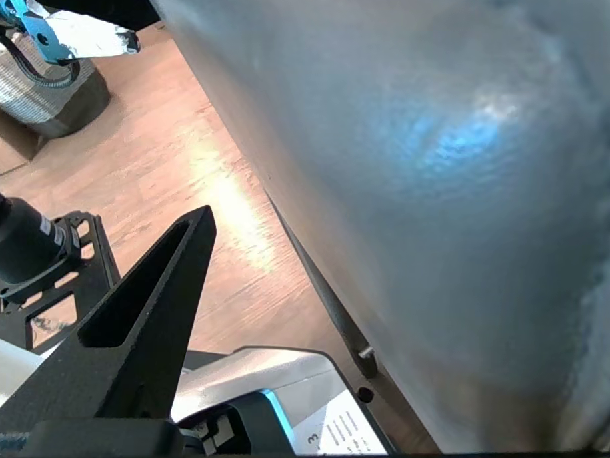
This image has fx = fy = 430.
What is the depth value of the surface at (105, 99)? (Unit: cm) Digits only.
194

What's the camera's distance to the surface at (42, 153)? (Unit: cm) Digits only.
192

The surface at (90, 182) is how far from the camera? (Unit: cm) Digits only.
165

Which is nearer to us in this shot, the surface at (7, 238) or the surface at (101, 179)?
surface at (7, 238)

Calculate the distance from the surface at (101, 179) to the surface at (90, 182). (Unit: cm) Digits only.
5

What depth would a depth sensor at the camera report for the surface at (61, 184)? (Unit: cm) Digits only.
171

